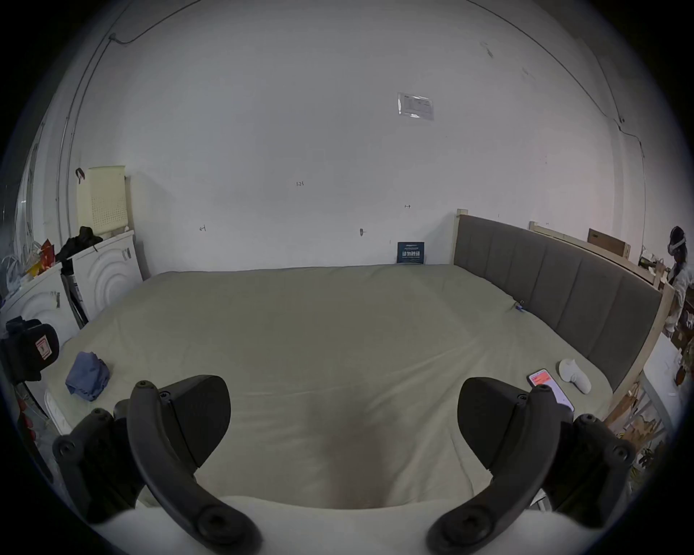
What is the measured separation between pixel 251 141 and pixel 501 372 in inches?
56.94

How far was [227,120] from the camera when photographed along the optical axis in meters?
0.819

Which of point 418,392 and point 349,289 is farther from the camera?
point 349,289

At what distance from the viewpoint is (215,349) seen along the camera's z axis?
47.2cm

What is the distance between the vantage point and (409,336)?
21.67 inches

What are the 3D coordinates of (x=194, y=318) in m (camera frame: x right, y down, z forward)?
(-0.555, 0.148, 0.604)

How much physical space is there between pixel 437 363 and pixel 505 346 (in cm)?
23.4

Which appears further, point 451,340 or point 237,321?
point 237,321

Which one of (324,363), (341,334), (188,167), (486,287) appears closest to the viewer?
(324,363)

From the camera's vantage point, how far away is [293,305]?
72.6cm

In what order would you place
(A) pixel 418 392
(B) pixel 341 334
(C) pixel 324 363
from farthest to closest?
(B) pixel 341 334 > (C) pixel 324 363 > (A) pixel 418 392

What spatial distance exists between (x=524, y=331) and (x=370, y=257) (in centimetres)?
90.1

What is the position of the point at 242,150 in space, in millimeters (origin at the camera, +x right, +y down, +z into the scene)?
(-583, -713, 909)

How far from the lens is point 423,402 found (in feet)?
1.142

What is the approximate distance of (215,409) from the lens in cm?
6.4

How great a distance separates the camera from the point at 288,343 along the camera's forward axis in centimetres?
52.7

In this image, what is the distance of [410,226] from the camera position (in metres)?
1.168

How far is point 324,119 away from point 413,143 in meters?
0.521

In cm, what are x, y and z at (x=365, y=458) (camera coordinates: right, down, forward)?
(3.0, 29.6, 25.0)

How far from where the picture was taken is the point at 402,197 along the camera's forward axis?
3.609ft

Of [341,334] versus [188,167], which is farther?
[188,167]

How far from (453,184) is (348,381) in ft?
4.074

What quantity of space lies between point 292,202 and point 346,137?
0.471 meters
